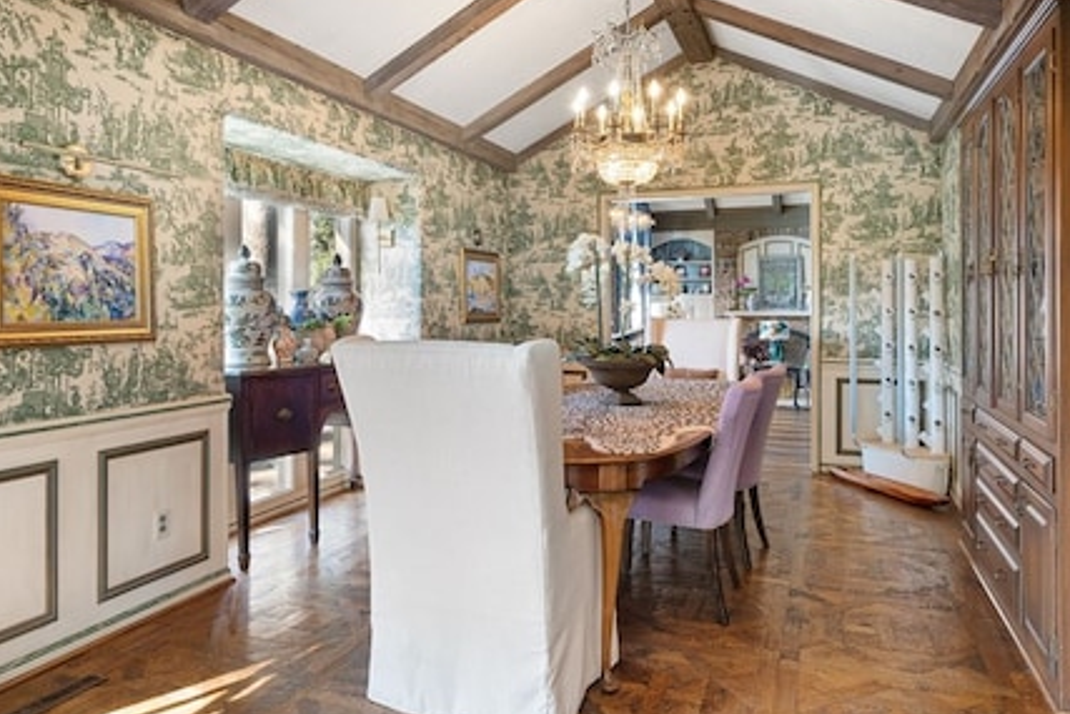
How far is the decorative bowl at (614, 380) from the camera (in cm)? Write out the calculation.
Opposite edges: (580, 363), (656, 363)
True span ~ 31.8 cm
Span in pixels = 656 - 580 = 76 px
Focal length ~ 710 px
Distance from the camera = focal length * true span / span in pixels = 710 * 31.8 / 76 = 297.1 cm
